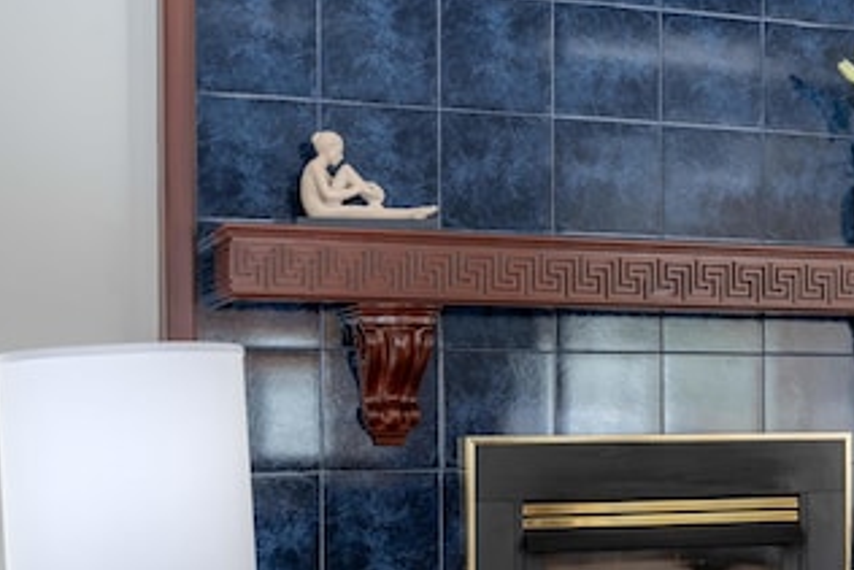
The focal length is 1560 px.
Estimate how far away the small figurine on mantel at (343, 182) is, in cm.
363.3
